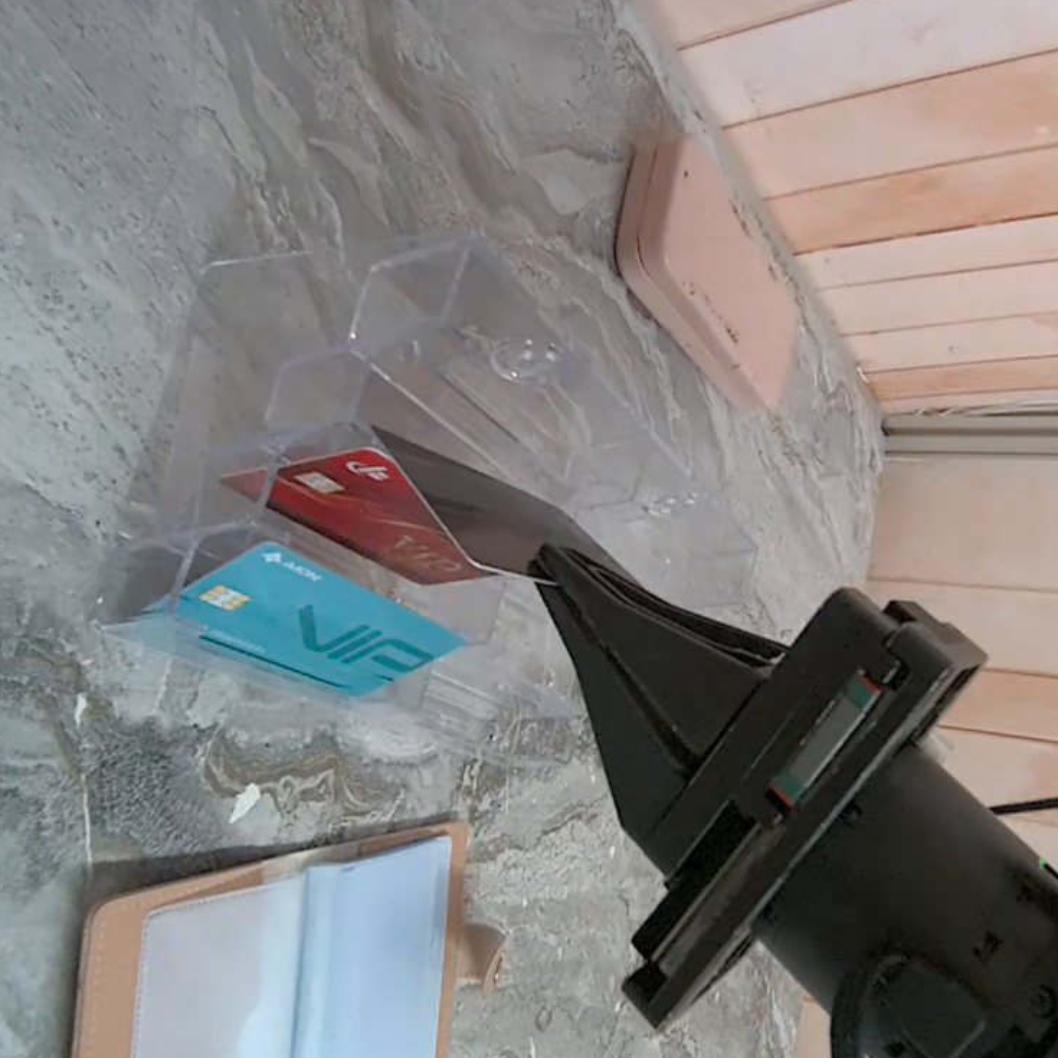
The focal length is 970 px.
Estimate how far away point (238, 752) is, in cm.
30.0
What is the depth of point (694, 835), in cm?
19.3
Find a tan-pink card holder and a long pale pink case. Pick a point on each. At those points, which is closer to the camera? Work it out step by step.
Tan-pink card holder: at (271, 1015), depth: about 30.4 cm
Long pale pink case: at (703, 274), depth: about 47.7 cm
Compare the depths: 30.4 < 47.7
Closer: tan-pink card holder
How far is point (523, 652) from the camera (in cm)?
42.0
